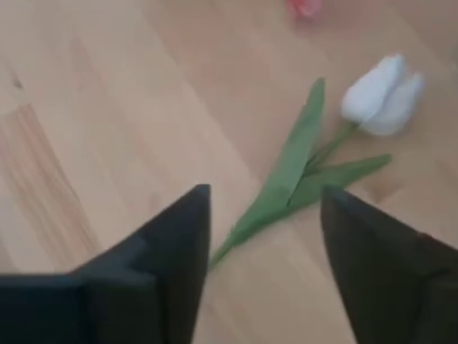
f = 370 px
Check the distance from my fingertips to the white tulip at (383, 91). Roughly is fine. 11 cm
